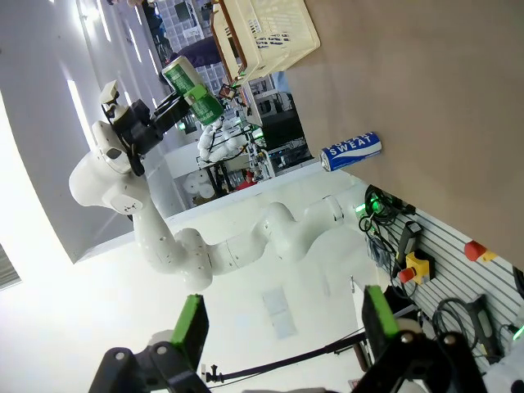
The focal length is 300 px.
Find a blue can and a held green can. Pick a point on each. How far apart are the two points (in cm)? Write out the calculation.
Blue can: pixel (350, 151), depth: about 59.9 cm
Held green can: pixel (192, 89), depth: about 48.6 cm
Offset across the image: about 32.3 cm
Depth offset = 59.9 - 48.6 = 11.3 cm
Straight-line distance = sqrt(offset across the image^2 + depth offset^2) = sqrt(32.3^2 + 11.3^2) = 34.2 cm
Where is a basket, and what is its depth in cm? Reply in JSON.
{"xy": [270, 37], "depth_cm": 63.8}
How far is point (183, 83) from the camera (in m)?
0.481
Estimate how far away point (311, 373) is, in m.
2.318
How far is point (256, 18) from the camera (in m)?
0.607
